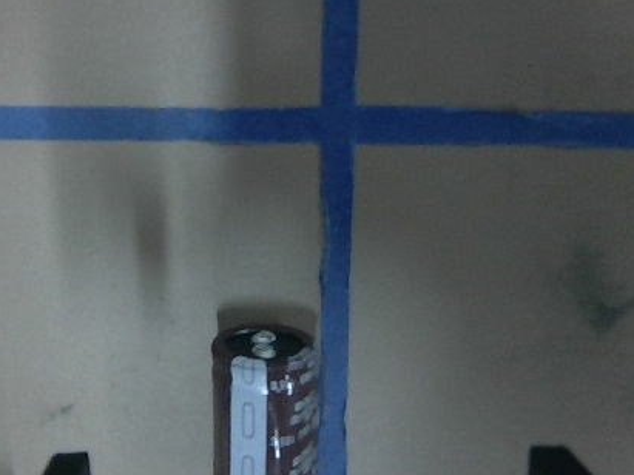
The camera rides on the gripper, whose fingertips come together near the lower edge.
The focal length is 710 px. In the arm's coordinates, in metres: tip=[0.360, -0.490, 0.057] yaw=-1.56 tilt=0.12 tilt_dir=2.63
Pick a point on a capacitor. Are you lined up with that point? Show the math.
Capacitor: at (267, 429)
Going straight down, the gripper lands at: (301, 389)
Offset right in the image ≈ -0.009 m
Offset up in the image ≈ -0.011 m
Image right, in the arm's axes = (cos(yaw), sin(yaw)) = (cos(-1.56), sin(-1.56)) = (0.011, -1.000)
Image up, in the arm's axes = (-sin(yaw), cos(yaw)) = (1.000, 0.011)
Move = offset right × image right + offset up × image up = -0.009 × (0.011, -1.000) + (-0.011) × (1.000, 0.011) = (-0.011, 0.009) m
Goal = tip + move = (0.360, -0.490) + (-0.011, 0.009) = (0.349, -0.481) m
Length of the move = √((-0.011)² + 0.009²) = 0.014 m
Lined up (within 0.02 m)? 0.014 < 0.02, so yes
